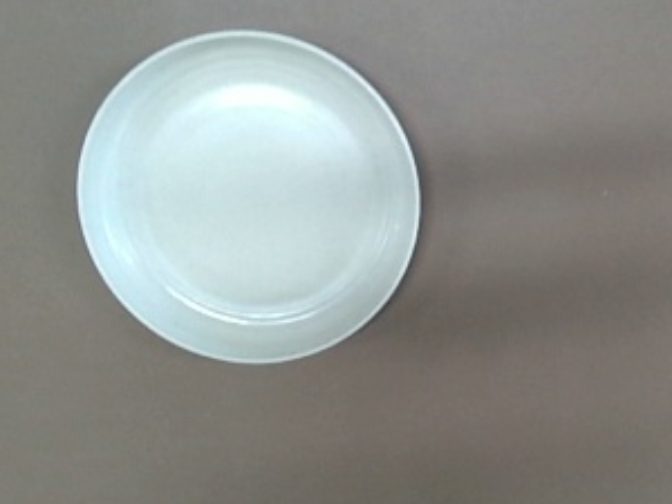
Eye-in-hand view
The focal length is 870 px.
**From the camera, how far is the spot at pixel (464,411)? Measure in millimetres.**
approx. 554 mm

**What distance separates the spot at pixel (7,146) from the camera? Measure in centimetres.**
approx. 55.2 cm

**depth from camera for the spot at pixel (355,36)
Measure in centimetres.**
approx. 50.8 cm

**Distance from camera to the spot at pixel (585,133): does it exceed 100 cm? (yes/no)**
no

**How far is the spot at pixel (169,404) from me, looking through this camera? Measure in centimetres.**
approx. 58.2 cm

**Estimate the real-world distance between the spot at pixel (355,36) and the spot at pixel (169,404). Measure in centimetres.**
approx. 26.3 cm

